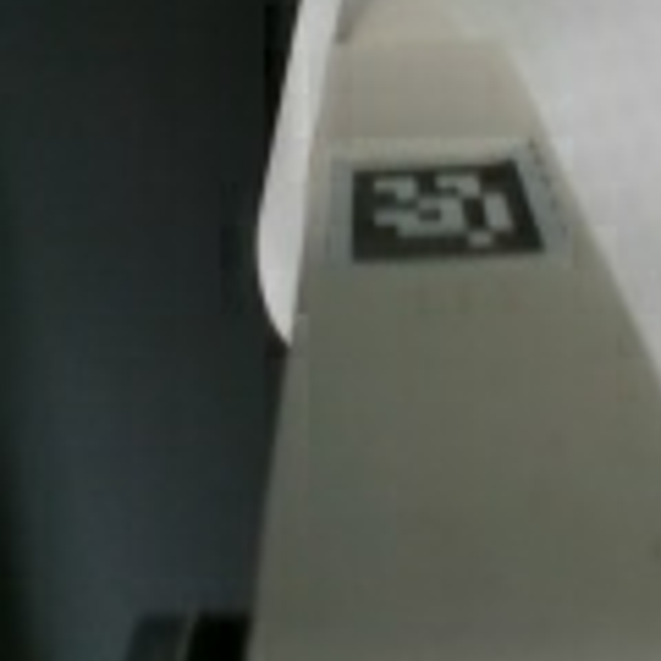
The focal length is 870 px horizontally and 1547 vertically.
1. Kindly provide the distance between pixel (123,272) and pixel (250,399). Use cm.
3.2
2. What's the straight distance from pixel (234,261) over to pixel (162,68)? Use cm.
2.8
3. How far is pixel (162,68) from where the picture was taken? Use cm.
18.5
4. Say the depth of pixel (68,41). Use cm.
18.5
